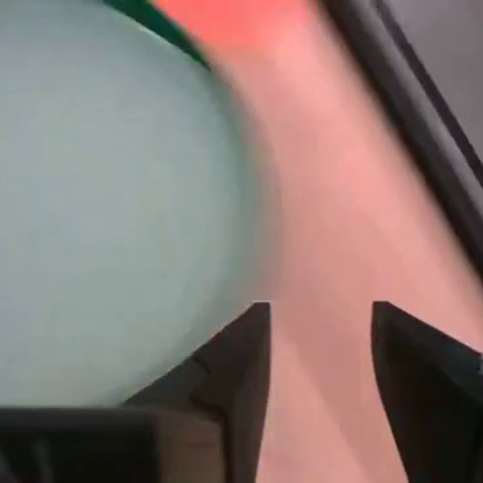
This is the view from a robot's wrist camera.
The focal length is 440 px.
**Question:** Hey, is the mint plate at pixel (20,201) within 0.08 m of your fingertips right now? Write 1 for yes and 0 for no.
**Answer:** 0

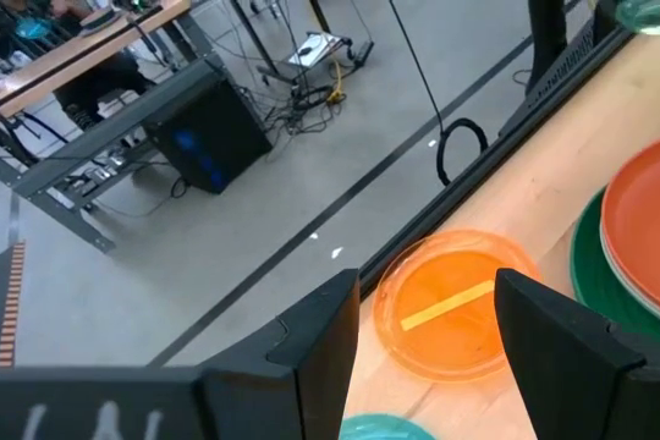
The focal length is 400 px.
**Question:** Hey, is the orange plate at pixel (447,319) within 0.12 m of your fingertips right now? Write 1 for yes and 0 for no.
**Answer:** 0

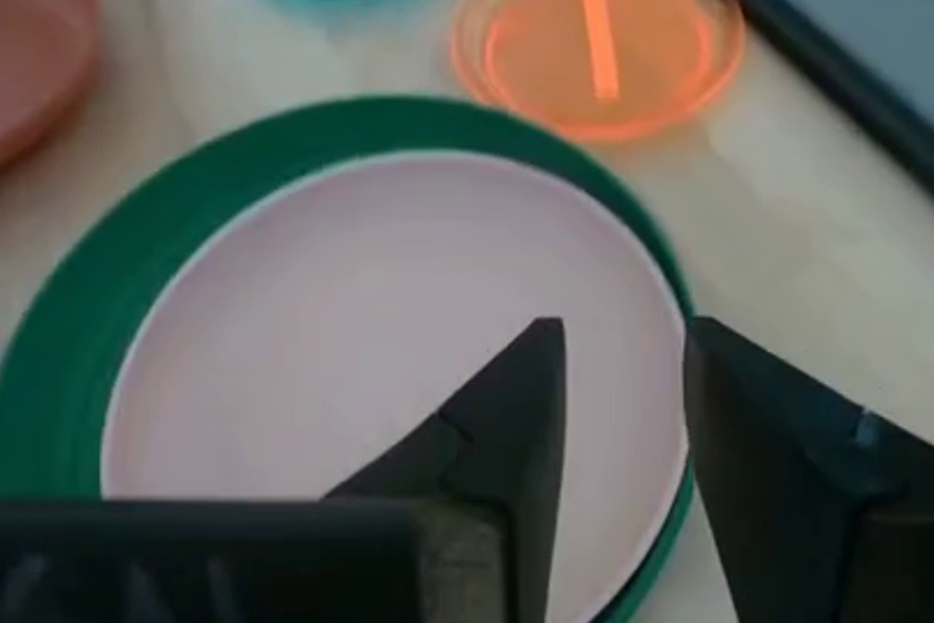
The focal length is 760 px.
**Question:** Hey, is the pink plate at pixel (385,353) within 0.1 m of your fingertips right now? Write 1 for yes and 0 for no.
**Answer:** 0

